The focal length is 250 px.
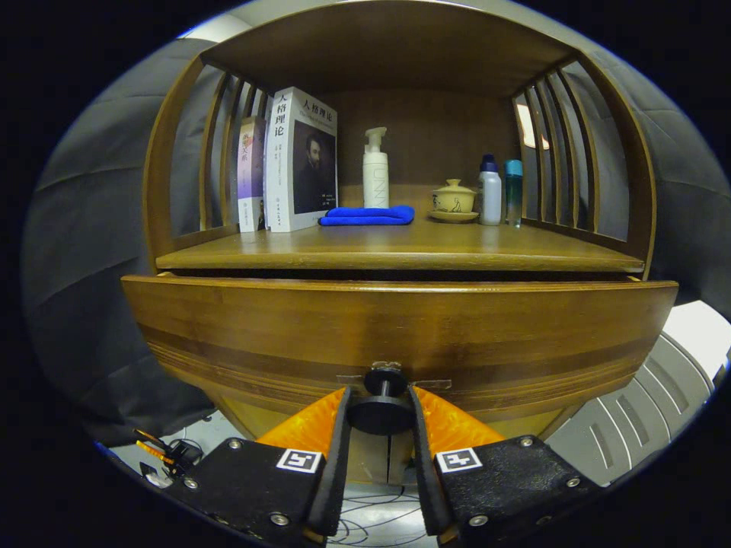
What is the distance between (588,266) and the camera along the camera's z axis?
138mm

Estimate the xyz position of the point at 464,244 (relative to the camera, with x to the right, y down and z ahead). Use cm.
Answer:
(8.1, -2.8, 19.3)

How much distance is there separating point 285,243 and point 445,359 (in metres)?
0.184

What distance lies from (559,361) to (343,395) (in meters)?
0.140

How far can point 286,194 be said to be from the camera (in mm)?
318

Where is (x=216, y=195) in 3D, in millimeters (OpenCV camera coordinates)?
(-233, -143, 321)

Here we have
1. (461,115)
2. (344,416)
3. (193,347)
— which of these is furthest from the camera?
(461,115)

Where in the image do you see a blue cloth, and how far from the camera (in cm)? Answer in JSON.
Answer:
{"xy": [368, 216], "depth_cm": 37.3}

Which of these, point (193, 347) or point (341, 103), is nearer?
point (193, 347)

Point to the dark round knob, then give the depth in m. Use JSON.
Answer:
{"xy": [380, 413], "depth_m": 0.102}

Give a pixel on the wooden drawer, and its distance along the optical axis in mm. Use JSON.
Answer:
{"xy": [395, 335], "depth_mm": 124}

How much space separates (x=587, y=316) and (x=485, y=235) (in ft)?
0.540

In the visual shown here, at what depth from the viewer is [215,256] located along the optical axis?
201 millimetres

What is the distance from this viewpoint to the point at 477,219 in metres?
0.399

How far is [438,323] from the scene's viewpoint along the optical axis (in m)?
0.119

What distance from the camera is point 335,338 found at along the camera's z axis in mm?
130

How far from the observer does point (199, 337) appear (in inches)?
6.00

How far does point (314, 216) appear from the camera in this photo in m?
0.390

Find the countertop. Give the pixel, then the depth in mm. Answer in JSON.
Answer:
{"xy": [403, 247], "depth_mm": 187}

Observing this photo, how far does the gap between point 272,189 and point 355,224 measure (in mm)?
139

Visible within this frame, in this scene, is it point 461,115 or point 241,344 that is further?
point 461,115
